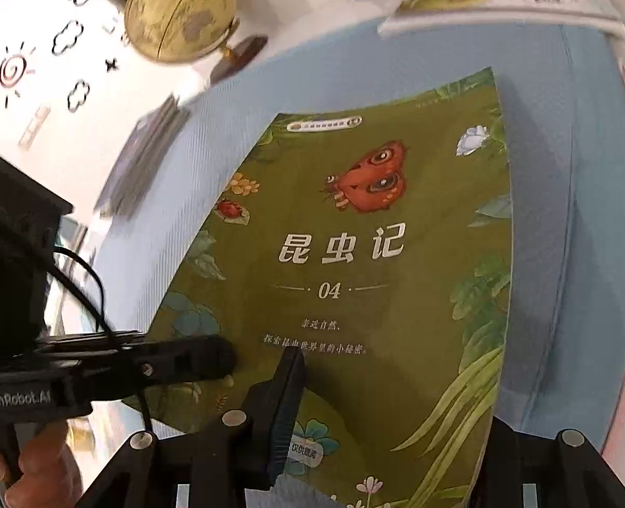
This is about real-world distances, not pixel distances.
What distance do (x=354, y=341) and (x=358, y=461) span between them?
4.3cm

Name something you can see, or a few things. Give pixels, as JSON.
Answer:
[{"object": "globe", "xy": [177, 12]}]

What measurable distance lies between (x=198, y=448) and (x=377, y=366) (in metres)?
0.063

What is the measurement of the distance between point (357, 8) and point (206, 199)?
331 millimetres

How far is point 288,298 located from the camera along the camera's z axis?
139 mm

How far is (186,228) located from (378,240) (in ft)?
0.792

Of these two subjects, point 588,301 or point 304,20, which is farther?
point 304,20

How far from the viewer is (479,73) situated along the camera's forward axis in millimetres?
161

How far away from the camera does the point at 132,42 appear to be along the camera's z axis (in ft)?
1.362

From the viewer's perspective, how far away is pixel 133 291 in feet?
1.178

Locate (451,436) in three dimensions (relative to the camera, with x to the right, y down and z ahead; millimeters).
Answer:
(36, 48, 69)

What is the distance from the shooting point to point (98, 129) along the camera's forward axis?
55.01 inches

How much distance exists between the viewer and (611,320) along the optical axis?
0.081m

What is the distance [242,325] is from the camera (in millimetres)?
139

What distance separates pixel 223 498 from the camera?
47 mm

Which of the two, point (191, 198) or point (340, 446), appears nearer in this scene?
point (340, 446)

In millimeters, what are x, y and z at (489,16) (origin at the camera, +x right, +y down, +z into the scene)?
(138, -206, 183)

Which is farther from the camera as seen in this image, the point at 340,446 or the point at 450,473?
the point at 340,446
